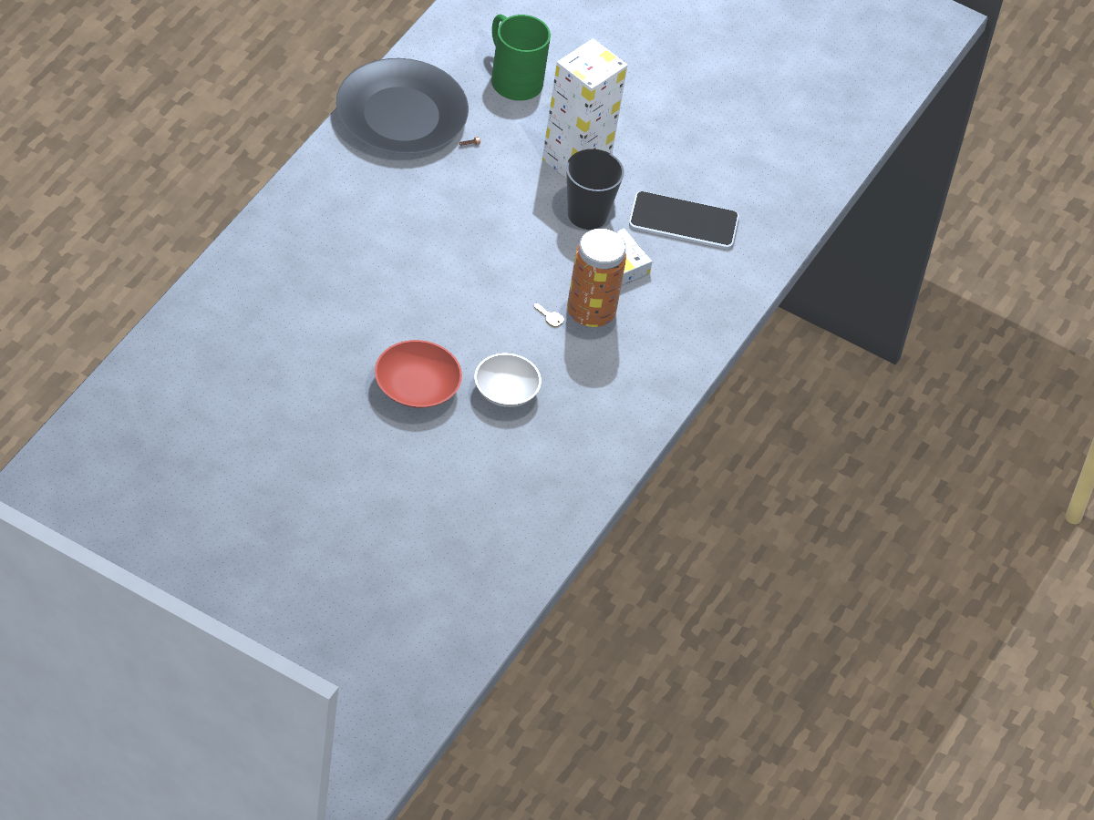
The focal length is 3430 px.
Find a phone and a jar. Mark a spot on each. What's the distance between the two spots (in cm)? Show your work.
Phone: pixel (684, 220), depth ~ 494.3 cm
Jar: pixel (596, 278), depth ~ 471.9 cm
Difference in the image plane ~ 15.9 cm
Depth difference = 494.3 - 471.9 = 22.4 cm
Total distance = sqrt(difference in the image plane**2 + depth difference**2) = sqrt(15.9**2 + 22.4**2) = 27.5 cm
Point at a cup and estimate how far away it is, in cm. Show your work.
Pixel: (592, 187)
Edges: (594, 149), (594, 228)
Span in the image = 228 - 149 = 79 px
True span ~ 11.2 cm
Distance = focal length * true span / span in the image = 3430 * 11.2 / 79 = 486.3 cm
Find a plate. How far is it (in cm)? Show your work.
Pixel: (402, 105)
Edges: (336, 105), (468, 105)
Span in the image = 468 - 336 = 132 px
True span ~ 19.3 cm
Distance = focal length * true span / span in the image = 3430 * 19.3 / 132 = 501.5 cm
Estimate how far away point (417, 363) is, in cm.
472.1
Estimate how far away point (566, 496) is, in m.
4.606
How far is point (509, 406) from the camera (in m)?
4.674
